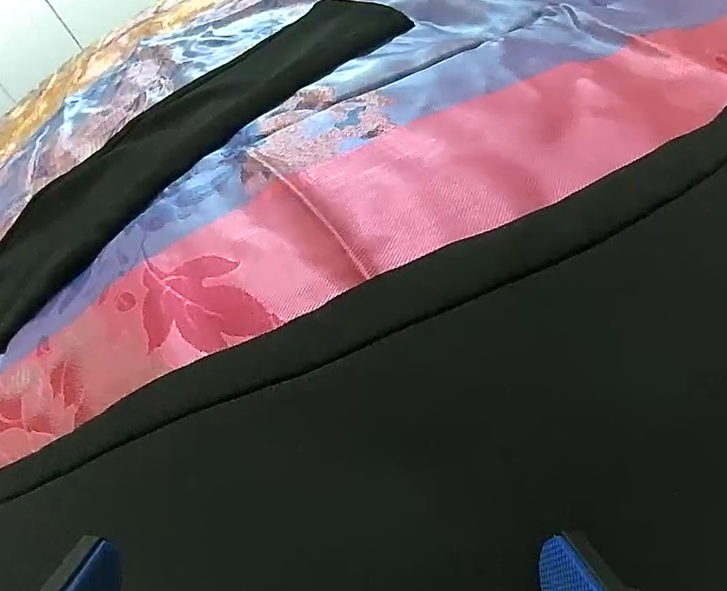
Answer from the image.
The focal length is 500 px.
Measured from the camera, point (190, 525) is 13.4 cm away.
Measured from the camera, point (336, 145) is 25.7 cm away.
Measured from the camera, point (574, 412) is 12.5 cm away.
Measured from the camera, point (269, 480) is 13.8 cm away.
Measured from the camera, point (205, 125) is 32.3 cm away.
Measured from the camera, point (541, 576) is 9.8 cm away.
